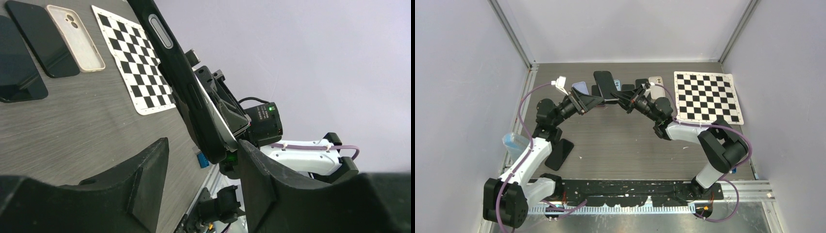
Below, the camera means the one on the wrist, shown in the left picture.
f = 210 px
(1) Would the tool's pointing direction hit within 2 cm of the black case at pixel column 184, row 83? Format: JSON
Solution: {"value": false}
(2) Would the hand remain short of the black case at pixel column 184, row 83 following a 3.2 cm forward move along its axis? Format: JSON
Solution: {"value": false}
